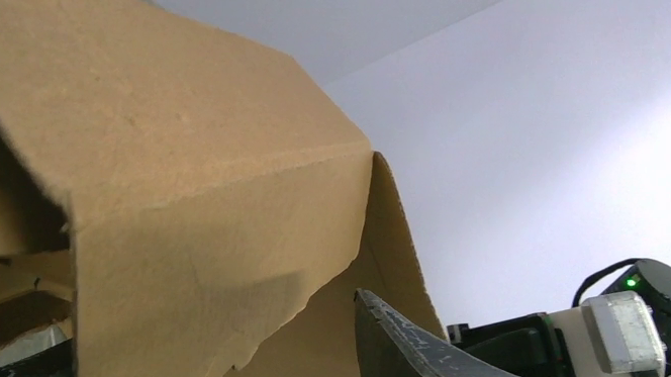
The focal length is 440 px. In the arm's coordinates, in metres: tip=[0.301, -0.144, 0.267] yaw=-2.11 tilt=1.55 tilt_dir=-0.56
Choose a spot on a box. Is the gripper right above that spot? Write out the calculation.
Box: at (114, 164)
Spot straight below the gripper: (267, 296)
Error right in the image ≈ -0.079 m
Error up in the image ≈ -0.023 m (measured in the arm's xy plane; from this camera angle, the point appears above the landing spot)
Image right, in the arm's axes = (cos(yaw), sin(yaw)) = (cos(-2.11), sin(-2.11)) = (-0.513, -0.858)
Image up, in the arm's axes = (-sin(yaw), cos(yaw)) = (0.858, -0.513)
Move = error right × image right + error up × image up = -0.079 × (-0.513, -0.858) + (-0.023) × (0.858, -0.513) = (0.021, 0.080) m
New position = tip + move = (0.301, -0.144) + (0.021, 0.080) = (0.322, -0.064) m
Distance to move = √(0.021² + 0.080²) = 0.083 m
Lined up (within 0.02 m)? 0.083 ≥ 0.02, so no
